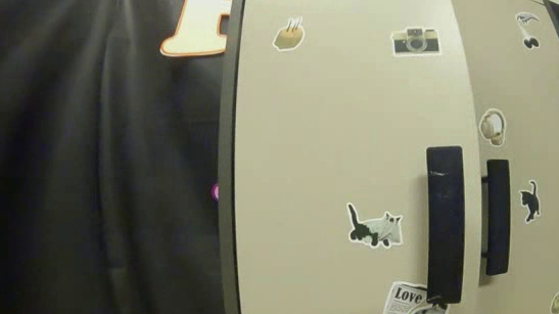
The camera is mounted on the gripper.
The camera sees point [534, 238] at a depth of 30.5 cm.
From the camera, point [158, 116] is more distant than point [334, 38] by 39.3 cm.
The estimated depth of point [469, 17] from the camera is 35.9 cm.
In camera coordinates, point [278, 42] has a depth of 36.3 cm.
